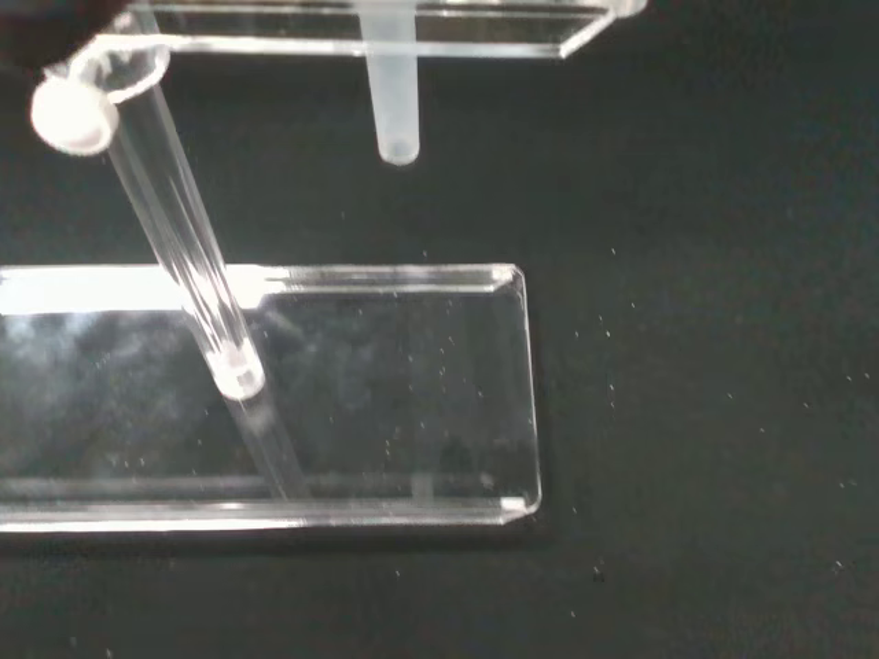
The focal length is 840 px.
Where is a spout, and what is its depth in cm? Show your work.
Position in the image: (394, 96)
Endpoints: (368, 83), (416, 81)
Size in pixels = sqrt((416 - 368)^2 + (83 - 81)^2) = 48 px
Real size ≈ 1.0 cm
Distance = focal length * real size / size in pixels = 840 * 1.0 / 48 = 17.5 cm
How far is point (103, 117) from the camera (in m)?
0.154
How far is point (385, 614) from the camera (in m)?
0.251
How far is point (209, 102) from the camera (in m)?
0.372
